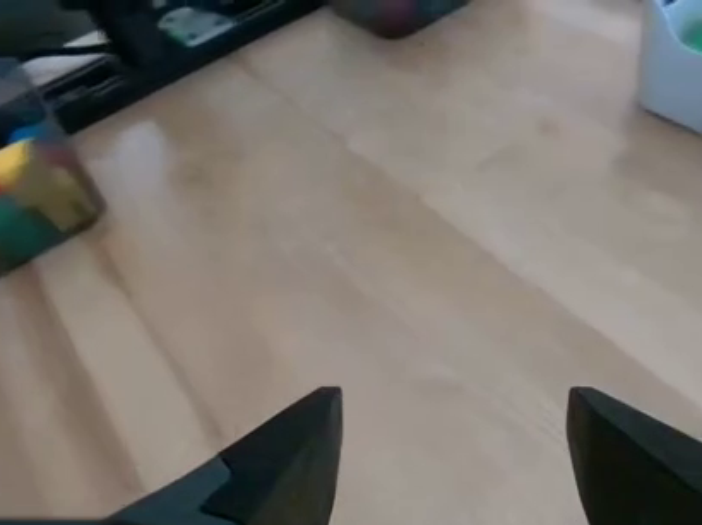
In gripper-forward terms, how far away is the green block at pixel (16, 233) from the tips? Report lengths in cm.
29.3
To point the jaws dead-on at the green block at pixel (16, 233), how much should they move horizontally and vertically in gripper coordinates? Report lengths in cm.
28.7 left, 3.1 down
